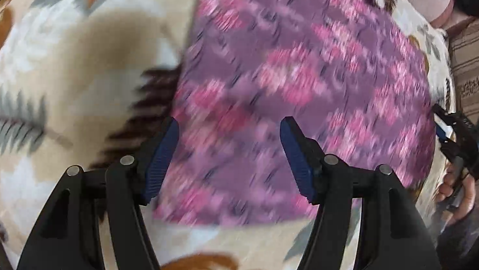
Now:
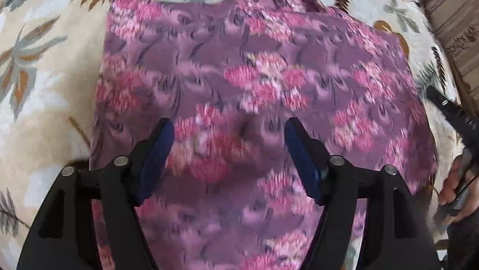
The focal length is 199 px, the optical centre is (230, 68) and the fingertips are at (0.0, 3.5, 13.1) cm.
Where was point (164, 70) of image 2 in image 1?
[266, 5]
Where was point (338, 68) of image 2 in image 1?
[382, 55]
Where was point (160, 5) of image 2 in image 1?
out of view
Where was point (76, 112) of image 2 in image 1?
[170, 21]
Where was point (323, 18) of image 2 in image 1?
[378, 13]
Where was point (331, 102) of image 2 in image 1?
[374, 78]
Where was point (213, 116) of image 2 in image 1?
[305, 53]
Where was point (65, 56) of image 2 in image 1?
out of view
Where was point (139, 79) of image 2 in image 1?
[243, 6]
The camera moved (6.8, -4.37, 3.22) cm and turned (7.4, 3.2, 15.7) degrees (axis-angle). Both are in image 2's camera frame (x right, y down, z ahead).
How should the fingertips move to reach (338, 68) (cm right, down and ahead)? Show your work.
In image 1: (382, 55)
Lens distortion: too large to triangulate
Depth ≈ 19.7 cm
Right of the camera ≈ 12.0 cm
Down from the camera ≈ 0.1 cm
Offset = (right, down, depth) - fingertips = (12.0, 0.1, 19.7) - (0.0, 3.5, 13.1) = (12.0, -3.4, 6.6) cm
Between the fingers? no
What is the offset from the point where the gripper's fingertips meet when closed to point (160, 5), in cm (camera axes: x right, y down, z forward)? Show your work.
In image 1: out of view, so can't triangulate
Depth ≈ 18.2 cm
Right of the camera ≈ -7.0 cm
Down from the camera ≈ -6.3 cm
Offset = (right, down, depth) - fingertips = (-7.0, -6.3, 18.2) - (0.0, 3.5, 13.1) = (-7.0, -9.8, 5.1) cm
Between the fingers? no
